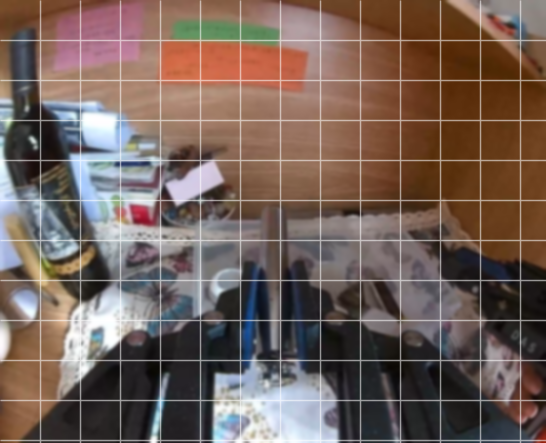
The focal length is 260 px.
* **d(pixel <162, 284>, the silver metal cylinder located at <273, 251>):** 19.3 cm
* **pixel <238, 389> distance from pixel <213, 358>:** 16.7 cm
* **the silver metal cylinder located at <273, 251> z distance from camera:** 13.1 cm
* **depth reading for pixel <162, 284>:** 26.5 cm
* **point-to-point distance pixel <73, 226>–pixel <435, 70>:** 58.8 cm
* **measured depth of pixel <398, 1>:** 14.6 cm
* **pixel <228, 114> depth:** 33.8 cm
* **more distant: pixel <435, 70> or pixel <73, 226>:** pixel <435, 70>
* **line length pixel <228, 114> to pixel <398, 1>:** 26.6 cm
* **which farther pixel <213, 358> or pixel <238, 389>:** pixel <238, 389>
